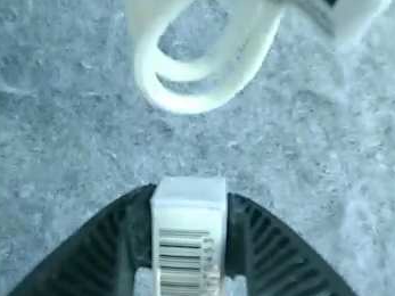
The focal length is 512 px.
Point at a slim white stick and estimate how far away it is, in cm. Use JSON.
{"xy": [186, 279], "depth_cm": 11.6}
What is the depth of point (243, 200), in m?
0.13
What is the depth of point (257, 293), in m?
0.09
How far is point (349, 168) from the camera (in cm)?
20.7
